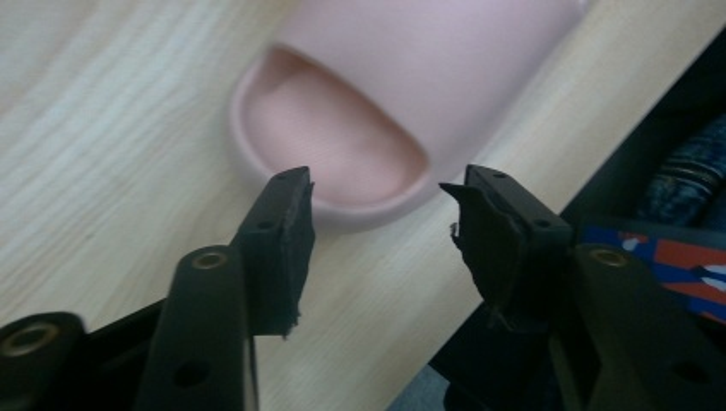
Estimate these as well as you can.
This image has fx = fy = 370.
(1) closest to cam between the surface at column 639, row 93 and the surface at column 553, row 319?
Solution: the surface at column 553, row 319
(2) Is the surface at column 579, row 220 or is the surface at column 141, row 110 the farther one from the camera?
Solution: the surface at column 579, row 220
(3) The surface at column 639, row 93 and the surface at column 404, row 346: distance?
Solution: 19.6cm
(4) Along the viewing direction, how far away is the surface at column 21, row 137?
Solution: 17.7cm
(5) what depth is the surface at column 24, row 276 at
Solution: 18.1cm
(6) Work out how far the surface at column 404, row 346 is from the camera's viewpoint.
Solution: 20.3cm
